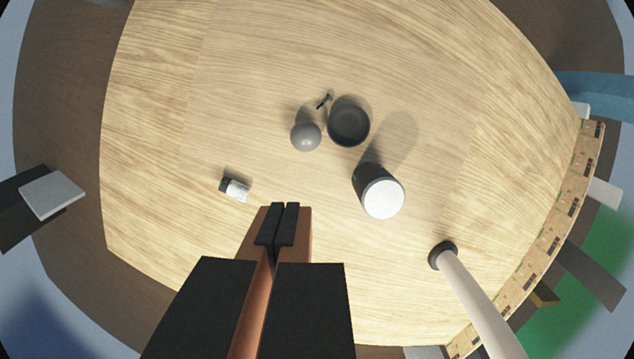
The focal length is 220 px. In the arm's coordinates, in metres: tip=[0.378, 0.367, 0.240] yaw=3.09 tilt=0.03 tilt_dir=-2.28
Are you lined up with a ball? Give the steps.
Ball: at (305, 136)
Spot straight below the gripper: (306, 142)
Gap right in the picture ≈ -0.002 m
Gap up in the picture ≈ 0.010 m
Picture right, in the arm's axes = (cos(yaw), sin(yaw)) = (cos(3.09), sin(3.09)) = (-0.999, 0.052)
Picture up, in the arm's axes = (-sin(yaw), cos(yaw)) = (-0.052, -0.999)
Move = gap right · picture right + gap up · picture up = -0.002 · (-0.999, 0.052) + 0.010 · (-0.052, -0.999) = (0.001, -0.010) m
Target = tip + move = (0.378, 0.367) + (0.001, -0.010) = (0.379, 0.357) m
Length of the move = √(0.001² + (-0.010)²) = 0.010 m
Lined up (within 0.02 m)? 0.010 < 0.02, so yes
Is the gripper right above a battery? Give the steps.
Battery: at (234, 188)
Spot straight below the gripper: (306, 142)
Gap right in the picture ≈ -0.144 m
Gap up in the picture ≈ -0.091 m
Picture right, in the arm's axes = (cos(yaw), sin(yaw)) = (cos(3.09), sin(3.09)) = (-0.999, 0.052)
Picture up, in the arm's axes = (-sin(yaw), cos(yaw)) = (-0.052, -0.999)
Move = gap right · picture right + gap up · picture up = -0.144 · (-0.999, 0.052) + (-0.091) · (-0.052, -0.999) = (0.149, 0.083) m
Target = tip + move = (0.378, 0.367) + (0.149, 0.083) = (0.527, 0.450) m
Length of the move = √(0.149² + 0.083²) = 0.171 m
Lined up (within 0.02 m)? 0.171 ≥ 0.02, so no
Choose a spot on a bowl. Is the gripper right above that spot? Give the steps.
Bowl: at (348, 125)
Spot straight below the gripper: (306, 142)
Gap right in the picture ≈ 0.076 m
Gap up in the picture ≈ 0.024 m
Picture right, in the arm's axes = (cos(yaw), sin(yaw)) = (cos(3.09), sin(3.09)) = (-0.999, 0.052)
Picture up, in the arm's axes = (-sin(yaw), cos(yaw)) = (-0.052, -0.999)
Move = gap right · picture right + gap up · picture up = 0.076 · (-0.999, 0.052) + 0.024 · (-0.052, -0.999) = (-0.077, -0.020) m
Target = tip + move = (0.378, 0.367) + (-0.077, -0.020) = (0.301, 0.347) m
Length of the move = √((-0.077)² + (-0.020)²) = 0.080 m
Lined up (within 0.02 m)? 0.080 ≥ 0.02, so no
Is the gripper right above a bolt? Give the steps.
Bolt: at (325, 101)
Spot straight below the gripper: (306, 142)
Gap right in the picture ≈ 0.034 m
Gap up in the picture ≈ 0.069 m
Picture right, in the arm's axes = (cos(yaw), sin(yaw)) = (cos(3.09), sin(3.09)) = (-0.999, 0.052)
Picture up, in the arm's axes = (-sin(yaw), cos(yaw)) = (-0.052, -0.999)
Move = gap right · picture right + gap up · picture up = 0.034 · (-0.999, 0.052) + 0.069 · (-0.052, -0.999) = (-0.038, -0.067) m
Target = tip + move = (0.378, 0.367) + (-0.038, -0.067) = (0.340, 0.300) m
Length of the move = √((-0.038)² + (-0.067)²) = 0.077 m
Lined up (within 0.02 m)? 0.077 ≥ 0.02, so no
